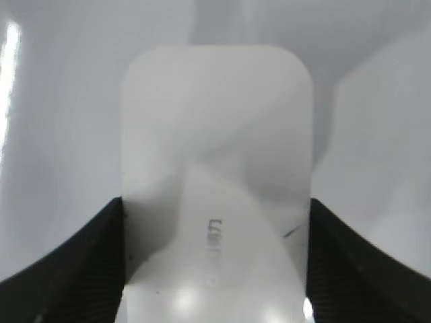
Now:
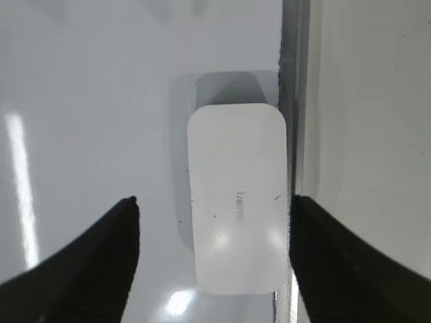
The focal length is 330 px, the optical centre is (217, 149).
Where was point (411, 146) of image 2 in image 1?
out of view
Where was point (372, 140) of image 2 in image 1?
out of view
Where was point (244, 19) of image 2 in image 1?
out of view
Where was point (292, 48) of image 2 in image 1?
out of view
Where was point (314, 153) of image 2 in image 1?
out of view
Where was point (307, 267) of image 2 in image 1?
on the gripper
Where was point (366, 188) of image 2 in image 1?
out of view
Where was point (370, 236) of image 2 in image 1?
out of view
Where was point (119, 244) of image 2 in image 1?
on the gripper
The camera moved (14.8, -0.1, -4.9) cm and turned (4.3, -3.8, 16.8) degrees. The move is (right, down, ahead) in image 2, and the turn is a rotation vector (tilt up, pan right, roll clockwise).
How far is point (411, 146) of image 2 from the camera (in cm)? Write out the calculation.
Same point in image 1: out of view, so can't triangulate
Depth ≈ 23.5 cm
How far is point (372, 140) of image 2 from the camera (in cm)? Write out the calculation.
Same point in image 1: out of view, so can't triangulate
Depth ≈ 23.5 cm
